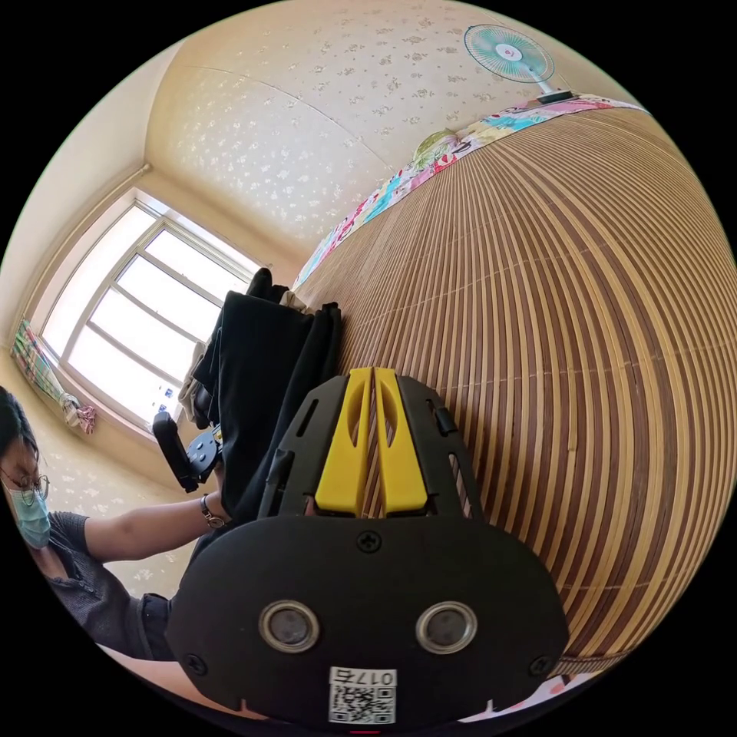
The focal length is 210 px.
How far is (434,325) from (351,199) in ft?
5.527

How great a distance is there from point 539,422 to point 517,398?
24 mm

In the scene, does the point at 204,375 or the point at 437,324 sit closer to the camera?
the point at 437,324

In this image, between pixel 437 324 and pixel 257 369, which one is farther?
pixel 257 369

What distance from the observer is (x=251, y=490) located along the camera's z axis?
0.229 metres

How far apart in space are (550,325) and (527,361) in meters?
0.035

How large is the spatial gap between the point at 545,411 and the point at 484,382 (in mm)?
53

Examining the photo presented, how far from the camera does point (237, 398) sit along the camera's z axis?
321 millimetres

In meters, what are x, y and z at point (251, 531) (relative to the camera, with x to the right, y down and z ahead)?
(-0.031, 0.042, 0.044)

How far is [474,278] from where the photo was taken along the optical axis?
0.676 ft

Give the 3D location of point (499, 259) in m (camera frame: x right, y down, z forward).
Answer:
(0.142, -0.127, 0.185)

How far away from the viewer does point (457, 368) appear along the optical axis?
179 millimetres

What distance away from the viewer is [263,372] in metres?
0.344

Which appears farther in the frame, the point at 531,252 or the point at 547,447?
the point at 531,252

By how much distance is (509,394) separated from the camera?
13.1 cm

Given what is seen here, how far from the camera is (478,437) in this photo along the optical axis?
0.137 meters

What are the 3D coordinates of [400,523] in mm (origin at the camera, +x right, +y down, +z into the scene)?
(9, 39, 49)

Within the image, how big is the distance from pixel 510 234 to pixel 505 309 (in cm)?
11.6

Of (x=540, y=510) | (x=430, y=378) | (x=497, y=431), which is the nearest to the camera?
(x=540, y=510)

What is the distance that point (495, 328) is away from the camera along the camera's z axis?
161mm

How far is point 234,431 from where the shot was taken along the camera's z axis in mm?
297

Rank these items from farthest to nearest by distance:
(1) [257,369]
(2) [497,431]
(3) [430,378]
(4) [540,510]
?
1. (1) [257,369]
2. (3) [430,378]
3. (2) [497,431]
4. (4) [540,510]

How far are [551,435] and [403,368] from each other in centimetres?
15.3
